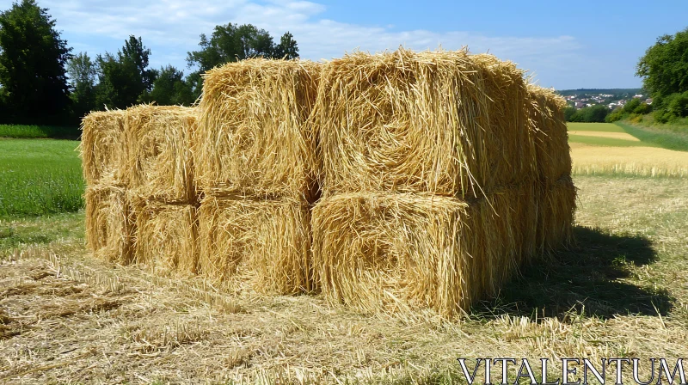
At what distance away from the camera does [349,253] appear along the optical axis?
4.84 meters

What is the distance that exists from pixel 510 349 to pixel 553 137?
451 cm

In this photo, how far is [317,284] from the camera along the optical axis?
5.26 meters

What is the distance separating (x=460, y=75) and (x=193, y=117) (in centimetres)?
327

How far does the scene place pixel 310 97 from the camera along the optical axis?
203 inches

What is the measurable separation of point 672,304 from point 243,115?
4.65m

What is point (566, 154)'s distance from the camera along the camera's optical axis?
7.99 m

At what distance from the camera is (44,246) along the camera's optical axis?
24.2ft

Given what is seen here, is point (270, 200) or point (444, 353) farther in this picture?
point (270, 200)

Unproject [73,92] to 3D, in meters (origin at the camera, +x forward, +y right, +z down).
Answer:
(50.34, -27.22, -10.08)

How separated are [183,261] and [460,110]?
3828 mm

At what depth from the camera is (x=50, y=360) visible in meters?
3.73

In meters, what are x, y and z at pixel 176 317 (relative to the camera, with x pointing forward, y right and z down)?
(4.58, -1.53, 1.15)

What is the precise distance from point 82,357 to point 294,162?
2484mm

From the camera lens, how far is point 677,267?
6078 millimetres

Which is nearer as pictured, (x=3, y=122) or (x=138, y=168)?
(x=138, y=168)

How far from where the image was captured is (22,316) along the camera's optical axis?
4.55 m

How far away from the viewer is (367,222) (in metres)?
4.71

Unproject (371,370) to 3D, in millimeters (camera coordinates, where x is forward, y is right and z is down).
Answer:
(3377, 183, 1205)

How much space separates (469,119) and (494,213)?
3.52 feet

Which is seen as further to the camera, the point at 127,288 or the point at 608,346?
the point at 127,288

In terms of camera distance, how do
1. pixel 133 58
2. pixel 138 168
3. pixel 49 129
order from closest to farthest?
1. pixel 138 168
2. pixel 49 129
3. pixel 133 58

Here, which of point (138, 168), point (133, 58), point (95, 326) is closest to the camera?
point (95, 326)
